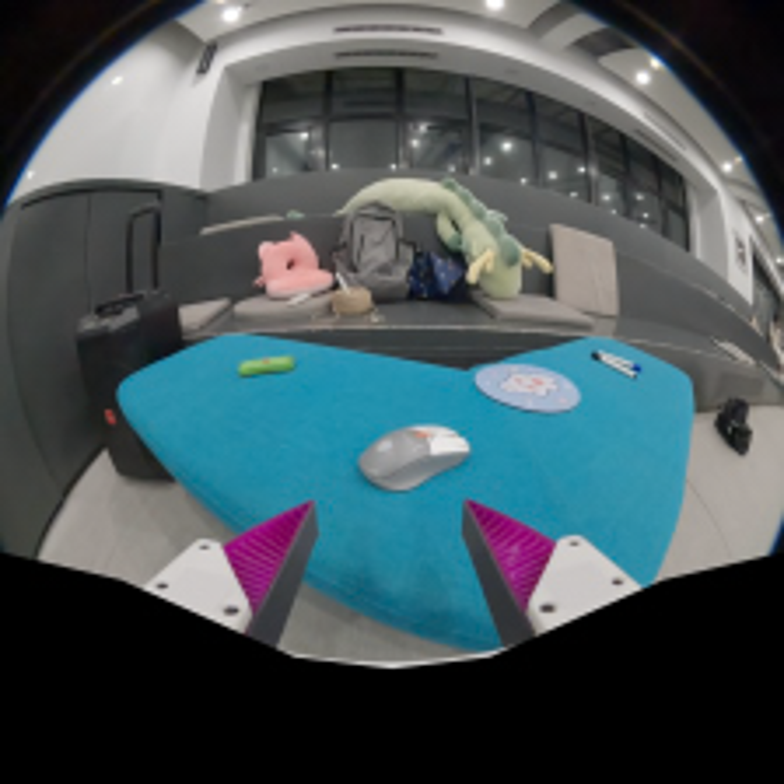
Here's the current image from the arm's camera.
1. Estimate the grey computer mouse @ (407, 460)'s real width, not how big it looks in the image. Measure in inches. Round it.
approximately 2 inches
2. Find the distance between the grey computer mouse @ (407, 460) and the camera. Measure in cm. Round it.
approximately 30 centimeters
